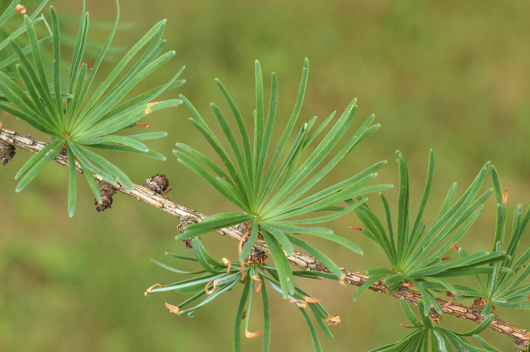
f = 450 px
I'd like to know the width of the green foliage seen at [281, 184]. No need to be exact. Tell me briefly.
Something like 4 centimetres.
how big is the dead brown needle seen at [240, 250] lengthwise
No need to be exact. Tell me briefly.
Around 1 centimetre, longest side.
